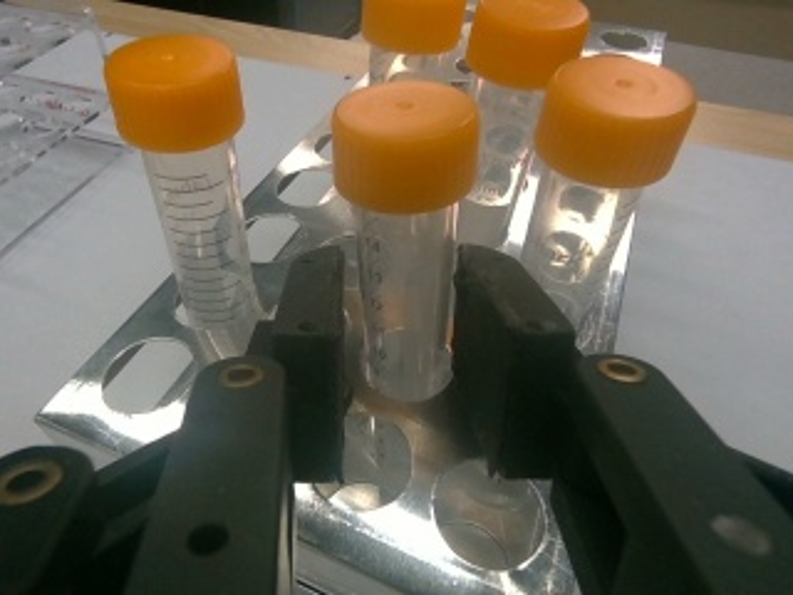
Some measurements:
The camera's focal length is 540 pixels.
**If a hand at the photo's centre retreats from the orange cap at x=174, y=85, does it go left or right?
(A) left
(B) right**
B

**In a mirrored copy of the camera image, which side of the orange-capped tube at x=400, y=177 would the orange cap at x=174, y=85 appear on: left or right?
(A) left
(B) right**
B

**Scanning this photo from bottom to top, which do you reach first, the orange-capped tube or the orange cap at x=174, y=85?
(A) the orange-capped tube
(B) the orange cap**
A

